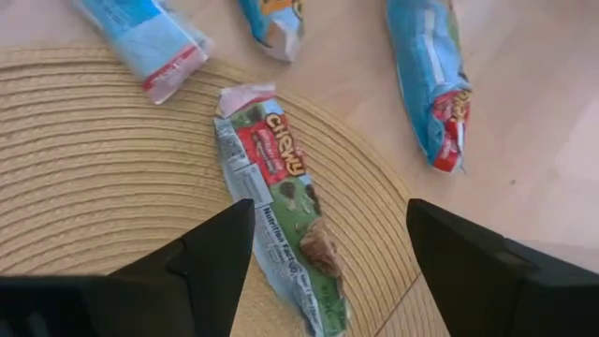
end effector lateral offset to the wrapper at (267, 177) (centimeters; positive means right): -2.4
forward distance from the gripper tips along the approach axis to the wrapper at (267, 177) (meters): 0.027
